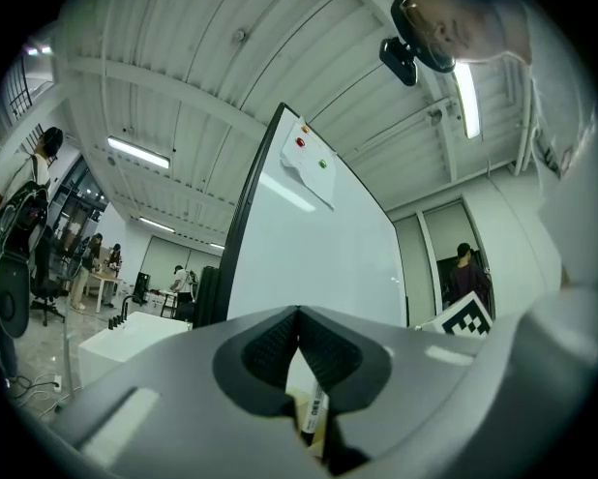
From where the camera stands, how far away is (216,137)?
1.444 meters

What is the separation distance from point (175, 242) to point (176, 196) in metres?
1.799

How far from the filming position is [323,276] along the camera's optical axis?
0.980 ft

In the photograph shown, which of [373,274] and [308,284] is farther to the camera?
[373,274]

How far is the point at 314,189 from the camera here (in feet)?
1.157

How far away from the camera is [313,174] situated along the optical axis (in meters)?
0.365

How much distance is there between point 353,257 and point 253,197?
324mm

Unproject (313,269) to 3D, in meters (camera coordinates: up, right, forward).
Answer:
(-0.059, 0.030, 0.284)

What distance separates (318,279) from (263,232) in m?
0.145

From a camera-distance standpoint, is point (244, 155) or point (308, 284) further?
point (244, 155)

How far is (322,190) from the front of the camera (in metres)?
0.379

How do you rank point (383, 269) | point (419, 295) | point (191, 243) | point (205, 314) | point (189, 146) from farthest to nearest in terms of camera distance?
point (191, 243)
point (419, 295)
point (189, 146)
point (383, 269)
point (205, 314)

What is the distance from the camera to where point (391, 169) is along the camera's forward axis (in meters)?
1.713

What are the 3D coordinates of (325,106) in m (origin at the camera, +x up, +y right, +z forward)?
(1.320, 0.265, 1.137)

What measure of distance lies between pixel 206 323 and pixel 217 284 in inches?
1.82

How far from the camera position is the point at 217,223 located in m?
3.414

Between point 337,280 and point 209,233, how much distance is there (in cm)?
425.7

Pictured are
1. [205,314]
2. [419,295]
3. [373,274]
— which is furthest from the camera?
[419,295]

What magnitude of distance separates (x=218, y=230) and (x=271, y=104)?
349.4 cm

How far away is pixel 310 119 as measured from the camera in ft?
4.197

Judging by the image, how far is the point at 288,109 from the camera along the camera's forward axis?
386 millimetres

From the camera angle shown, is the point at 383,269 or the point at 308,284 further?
the point at 383,269

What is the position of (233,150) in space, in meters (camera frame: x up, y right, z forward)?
(1.169, -0.858, 1.643)
